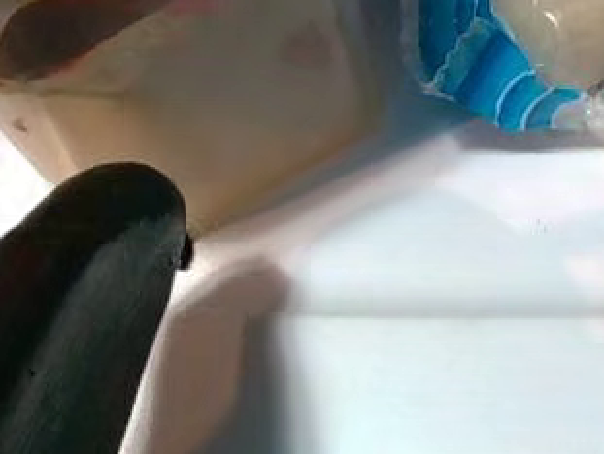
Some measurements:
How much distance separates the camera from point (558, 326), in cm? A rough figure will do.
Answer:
Approximately 12 centimetres
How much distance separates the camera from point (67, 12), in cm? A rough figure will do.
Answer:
Approximately 10 centimetres
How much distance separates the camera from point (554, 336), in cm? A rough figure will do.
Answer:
Approximately 12 centimetres
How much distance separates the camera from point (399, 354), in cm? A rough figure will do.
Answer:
Approximately 12 centimetres
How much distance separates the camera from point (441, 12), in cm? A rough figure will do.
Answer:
Approximately 13 centimetres
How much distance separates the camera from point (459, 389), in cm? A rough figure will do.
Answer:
Approximately 12 centimetres
